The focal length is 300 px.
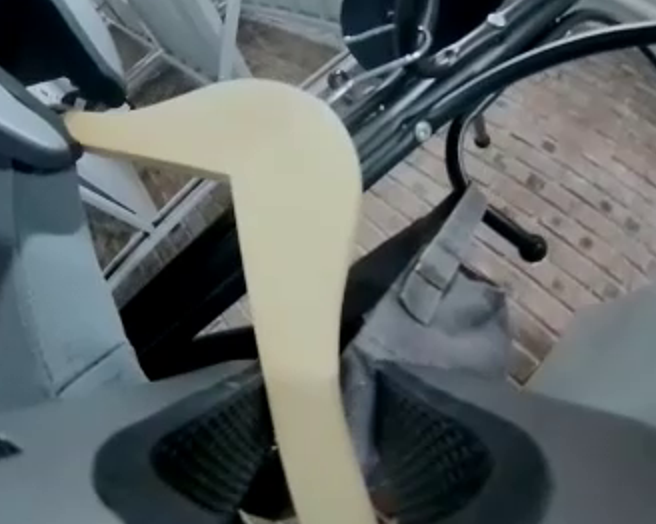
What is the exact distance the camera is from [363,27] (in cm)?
21.5

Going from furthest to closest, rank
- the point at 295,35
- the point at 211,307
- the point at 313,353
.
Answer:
the point at 295,35, the point at 211,307, the point at 313,353

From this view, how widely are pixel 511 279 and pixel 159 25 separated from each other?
132.6 cm

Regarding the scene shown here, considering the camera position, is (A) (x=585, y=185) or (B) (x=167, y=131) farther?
(A) (x=585, y=185)

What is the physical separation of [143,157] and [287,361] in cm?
10.3

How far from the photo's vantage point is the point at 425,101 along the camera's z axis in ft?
0.512

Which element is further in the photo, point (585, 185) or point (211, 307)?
point (585, 185)

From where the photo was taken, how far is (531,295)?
555 mm

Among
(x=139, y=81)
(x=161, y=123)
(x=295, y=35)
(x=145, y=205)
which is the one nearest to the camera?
(x=161, y=123)

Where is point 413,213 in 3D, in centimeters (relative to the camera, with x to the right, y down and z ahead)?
(19.5, -10.8, 66.9)

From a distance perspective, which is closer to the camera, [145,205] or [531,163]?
[531,163]

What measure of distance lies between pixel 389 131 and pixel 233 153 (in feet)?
0.325

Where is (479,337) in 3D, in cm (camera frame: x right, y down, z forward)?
(7.8, 4.1, 15.0)

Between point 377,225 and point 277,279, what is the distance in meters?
0.603

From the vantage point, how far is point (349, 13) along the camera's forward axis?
206mm

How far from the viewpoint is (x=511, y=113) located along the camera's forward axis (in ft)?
2.207

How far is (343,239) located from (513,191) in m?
0.682

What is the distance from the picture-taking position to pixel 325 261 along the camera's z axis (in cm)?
10.4

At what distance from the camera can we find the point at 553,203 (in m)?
0.587

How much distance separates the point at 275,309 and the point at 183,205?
28.52 inches

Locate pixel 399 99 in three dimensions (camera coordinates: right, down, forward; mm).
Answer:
(44, -97, 161)

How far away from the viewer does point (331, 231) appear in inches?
4.06

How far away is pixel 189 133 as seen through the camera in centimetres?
10.9
